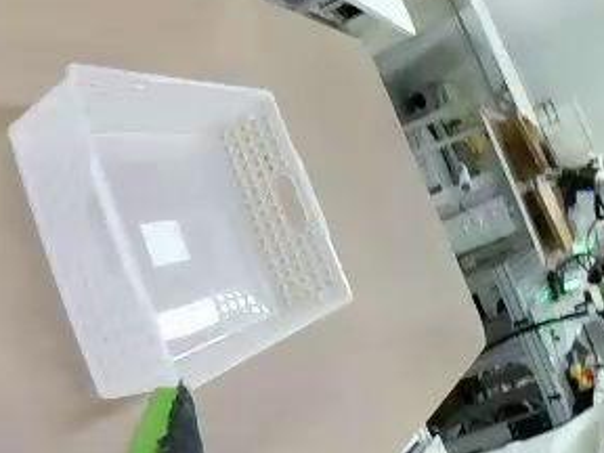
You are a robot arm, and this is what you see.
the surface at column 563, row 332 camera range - 114.5 inches.
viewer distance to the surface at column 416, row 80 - 178.7 inches.
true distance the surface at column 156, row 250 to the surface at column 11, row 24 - 8.0 inches.
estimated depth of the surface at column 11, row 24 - 20.4 inches.
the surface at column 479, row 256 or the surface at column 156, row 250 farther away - The surface at column 479, row 256.
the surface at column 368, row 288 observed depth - 35.7 inches.
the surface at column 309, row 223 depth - 27.4 inches.
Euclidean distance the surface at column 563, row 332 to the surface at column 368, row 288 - 88.5 inches.
